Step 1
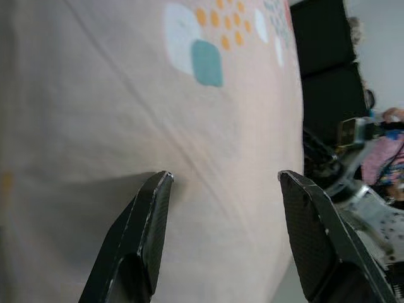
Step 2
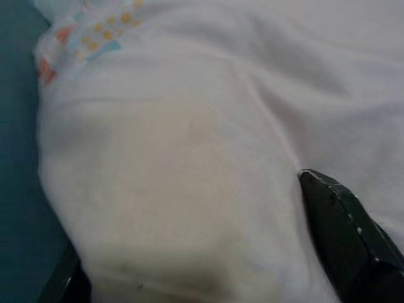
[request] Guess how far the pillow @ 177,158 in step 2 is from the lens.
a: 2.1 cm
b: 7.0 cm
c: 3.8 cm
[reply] b: 7.0 cm
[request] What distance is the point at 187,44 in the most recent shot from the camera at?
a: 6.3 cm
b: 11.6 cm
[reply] b: 11.6 cm
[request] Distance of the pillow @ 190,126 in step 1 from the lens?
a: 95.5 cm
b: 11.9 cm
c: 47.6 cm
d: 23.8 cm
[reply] b: 11.9 cm
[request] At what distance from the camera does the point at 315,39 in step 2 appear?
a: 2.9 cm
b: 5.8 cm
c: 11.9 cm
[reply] c: 11.9 cm
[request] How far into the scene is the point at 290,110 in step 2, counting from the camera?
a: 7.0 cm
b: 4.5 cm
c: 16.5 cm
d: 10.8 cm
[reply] d: 10.8 cm
